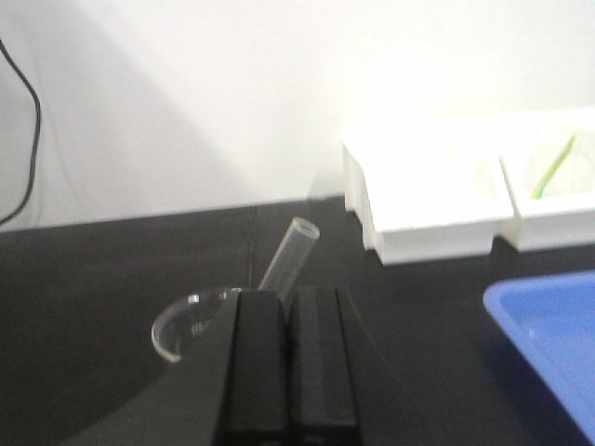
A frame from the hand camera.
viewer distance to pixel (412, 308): 46.1 centimetres
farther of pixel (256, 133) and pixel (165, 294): pixel (256, 133)
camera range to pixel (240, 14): 69.6 centimetres
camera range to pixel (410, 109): 76.0 centimetres
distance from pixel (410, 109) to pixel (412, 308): 40.4 centimetres
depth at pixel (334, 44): 71.7 centimetres
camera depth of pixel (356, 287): 50.5 centimetres
